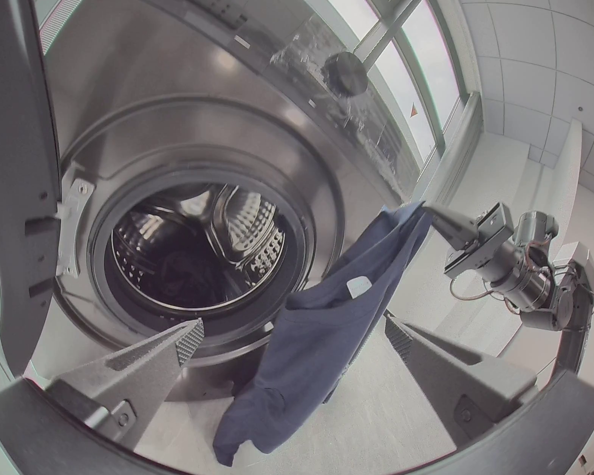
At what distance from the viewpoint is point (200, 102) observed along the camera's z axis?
0.151 meters

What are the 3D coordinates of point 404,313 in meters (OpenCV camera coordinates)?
(1.320, 0.946, 2.168)

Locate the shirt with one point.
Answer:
(320, 335)

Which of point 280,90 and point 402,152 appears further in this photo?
point 402,152

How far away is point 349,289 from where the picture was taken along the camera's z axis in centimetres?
23.2

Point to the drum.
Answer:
(197, 250)

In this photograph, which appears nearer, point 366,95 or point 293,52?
point 293,52

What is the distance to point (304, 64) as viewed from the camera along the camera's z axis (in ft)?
0.535

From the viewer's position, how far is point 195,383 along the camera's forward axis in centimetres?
38.3

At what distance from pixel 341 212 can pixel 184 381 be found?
0.507 metres

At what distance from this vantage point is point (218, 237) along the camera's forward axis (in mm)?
549

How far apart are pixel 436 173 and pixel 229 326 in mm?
2211

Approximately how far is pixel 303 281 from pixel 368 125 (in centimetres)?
28.2

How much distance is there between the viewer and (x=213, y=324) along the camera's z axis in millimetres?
354

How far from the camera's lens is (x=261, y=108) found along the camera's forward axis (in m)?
0.179

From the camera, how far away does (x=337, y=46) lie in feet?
0.564

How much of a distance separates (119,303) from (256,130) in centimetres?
30.5

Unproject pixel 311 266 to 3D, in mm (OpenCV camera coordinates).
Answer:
(27, 53, 355)

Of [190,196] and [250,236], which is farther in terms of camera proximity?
[250,236]
